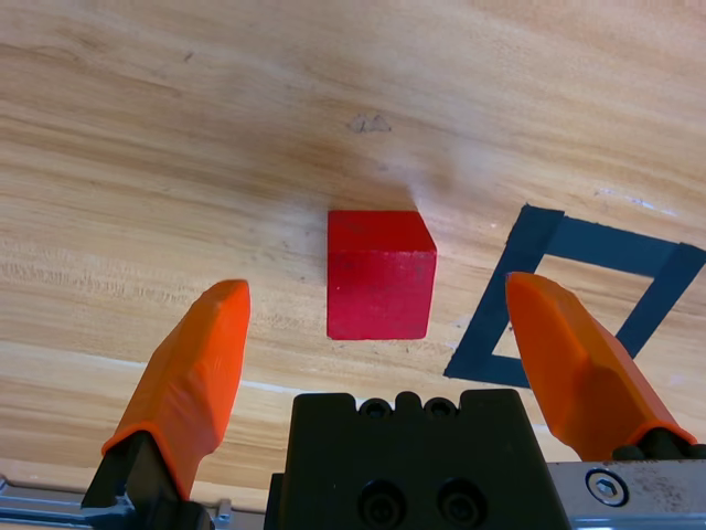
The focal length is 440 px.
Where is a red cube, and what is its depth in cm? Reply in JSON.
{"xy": [381, 275], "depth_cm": 16.0}
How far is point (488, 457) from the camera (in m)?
0.067
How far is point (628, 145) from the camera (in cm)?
18.2
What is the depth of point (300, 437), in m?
0.071
